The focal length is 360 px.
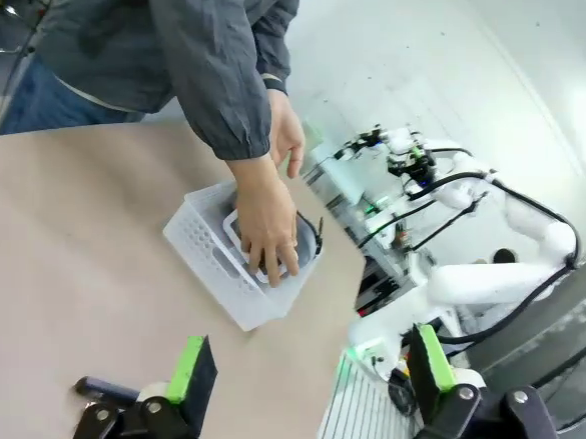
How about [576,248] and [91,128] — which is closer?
[91,128]

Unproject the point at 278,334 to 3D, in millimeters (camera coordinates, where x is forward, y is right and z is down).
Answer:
(565, -23, 186)

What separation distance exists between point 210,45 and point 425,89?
2789mm

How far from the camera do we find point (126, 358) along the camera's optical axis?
33.1 centimetres

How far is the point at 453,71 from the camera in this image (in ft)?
8.595

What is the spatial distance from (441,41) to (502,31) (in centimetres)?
53.5

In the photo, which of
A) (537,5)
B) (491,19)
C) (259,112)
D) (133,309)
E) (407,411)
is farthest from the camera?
(491,19)

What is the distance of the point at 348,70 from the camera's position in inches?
115.39

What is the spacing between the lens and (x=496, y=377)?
7.959 ft

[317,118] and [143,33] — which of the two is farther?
[317,118]

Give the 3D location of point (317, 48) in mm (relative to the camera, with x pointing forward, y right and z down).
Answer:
(2965, 213, -1520)

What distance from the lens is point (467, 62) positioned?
8.407ft

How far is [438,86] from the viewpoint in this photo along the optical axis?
2697 millimetres

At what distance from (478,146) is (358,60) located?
4.079 feet

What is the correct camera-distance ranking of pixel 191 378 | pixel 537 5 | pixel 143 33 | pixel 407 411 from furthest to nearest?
pixel 537 5, pixel 407 411, pixel 143 33, pixel 191 378

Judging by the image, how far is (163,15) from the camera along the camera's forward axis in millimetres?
377

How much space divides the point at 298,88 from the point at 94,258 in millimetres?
3014

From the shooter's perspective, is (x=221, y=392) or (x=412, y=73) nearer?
(x=221, y=392)

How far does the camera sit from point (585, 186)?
239.2 cm

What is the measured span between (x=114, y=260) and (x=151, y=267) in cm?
5.5

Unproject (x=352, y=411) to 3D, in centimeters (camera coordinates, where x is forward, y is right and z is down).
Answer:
(78.6, 14.5, 46.5)

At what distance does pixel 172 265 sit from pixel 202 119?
0.668 ft

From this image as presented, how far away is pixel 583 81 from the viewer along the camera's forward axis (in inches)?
67.01
